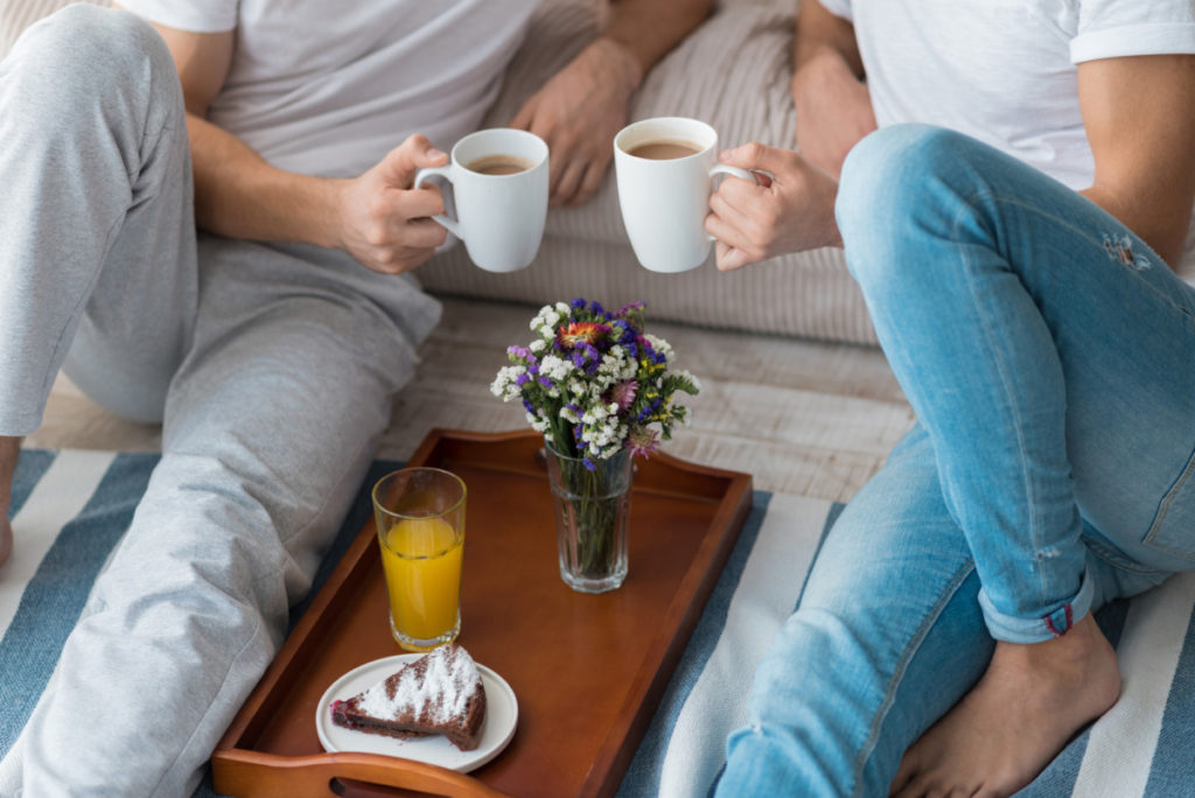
Distance between the white plate at (418,744) and the bouquet of flowers at (595,420) please
A. 0.2 m
B. 0.5 m
C. 0.3 m
D. 0.8 m
C. 0.3 m
What is the maximum extent of the bouquet of flowers at (595,420)?
A. 0.4 m
B. 0.2 m
B. 0.2 m
Estimate the true distance between the white mug at (668,191) and the glass of orange juice at (420,554).
A. 0.4 m
B. 0.2 m
C. 0.6 m
D. 0.9 m
A. 0.4 m
Work out how far the glass vase is from the camera's viewpoint.
A. 1.7 m
B. 3.1 m
C. 5.8 m
A. 1.7 m
Does the bouquet of flowers at (595,420) surpass 0.07 m in width?
A. Yes
B. No
A. Yes
Looking at this photo, what's the depth of the white mug at (668,191)?
A. 1.6 m
B. 0.8 m
C. 0.4 m
D. 3.0 m
A. 1.6 m
